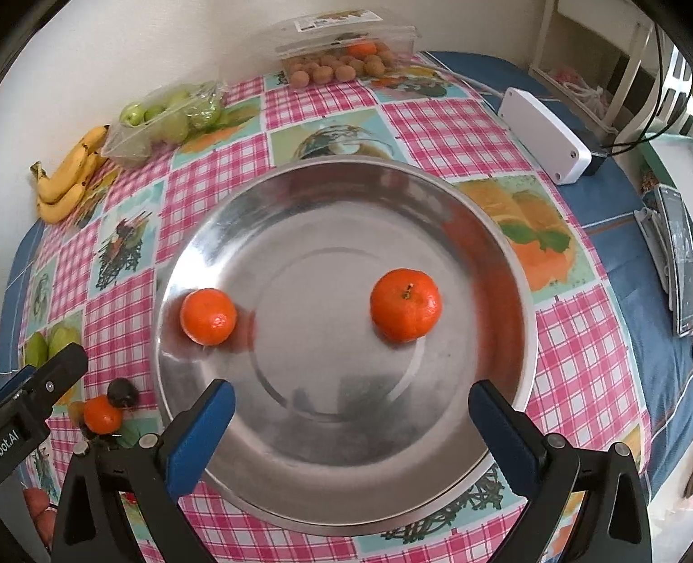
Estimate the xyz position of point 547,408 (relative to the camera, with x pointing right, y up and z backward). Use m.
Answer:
(0.134, -0.081, -0.133)

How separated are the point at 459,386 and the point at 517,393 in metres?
0.039

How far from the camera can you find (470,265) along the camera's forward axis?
0.168 m

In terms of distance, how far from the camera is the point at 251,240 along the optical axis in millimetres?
199

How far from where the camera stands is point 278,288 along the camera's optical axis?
0.187 m

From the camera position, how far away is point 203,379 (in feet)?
0.523

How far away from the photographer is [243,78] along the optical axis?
13.45 inches

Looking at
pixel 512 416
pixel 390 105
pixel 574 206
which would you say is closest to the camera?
pixel 512 416

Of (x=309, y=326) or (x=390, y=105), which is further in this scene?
(x=390, y=105)

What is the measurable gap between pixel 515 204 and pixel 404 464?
21.5 centimetres

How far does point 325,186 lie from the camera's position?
0.648 feet

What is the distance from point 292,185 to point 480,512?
0.260 m

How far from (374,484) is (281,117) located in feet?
1.125

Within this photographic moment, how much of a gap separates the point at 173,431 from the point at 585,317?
25.5 cm

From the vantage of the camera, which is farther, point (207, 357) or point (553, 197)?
point (553, 197)

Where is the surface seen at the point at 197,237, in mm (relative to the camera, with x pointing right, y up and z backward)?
(-106, 33, -176)

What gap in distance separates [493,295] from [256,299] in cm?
15.6

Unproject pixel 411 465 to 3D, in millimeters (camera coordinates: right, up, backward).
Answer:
(37, -104, -129)

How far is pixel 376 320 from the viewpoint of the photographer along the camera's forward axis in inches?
5.85

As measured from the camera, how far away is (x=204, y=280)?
183 mm

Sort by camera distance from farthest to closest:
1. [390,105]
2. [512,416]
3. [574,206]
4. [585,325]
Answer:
1. [390,105]
2. [574,206]
3. [585,325]
4. [512,416]

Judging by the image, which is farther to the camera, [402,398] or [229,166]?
[229,166]

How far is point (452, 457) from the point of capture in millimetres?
118
